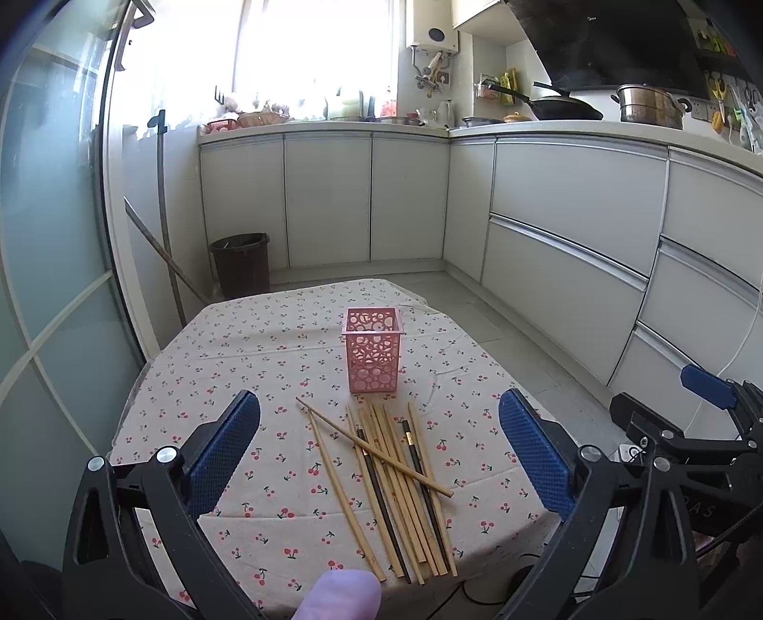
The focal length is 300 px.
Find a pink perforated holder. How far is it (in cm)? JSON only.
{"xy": [377, 343], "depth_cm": 37.6}
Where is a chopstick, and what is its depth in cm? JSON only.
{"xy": [366, 446], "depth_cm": 31.6}
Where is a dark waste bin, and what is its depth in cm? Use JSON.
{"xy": [239, 254], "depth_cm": 101.8}
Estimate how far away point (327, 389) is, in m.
0.42
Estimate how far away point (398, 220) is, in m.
1.44
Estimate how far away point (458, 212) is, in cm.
135.8
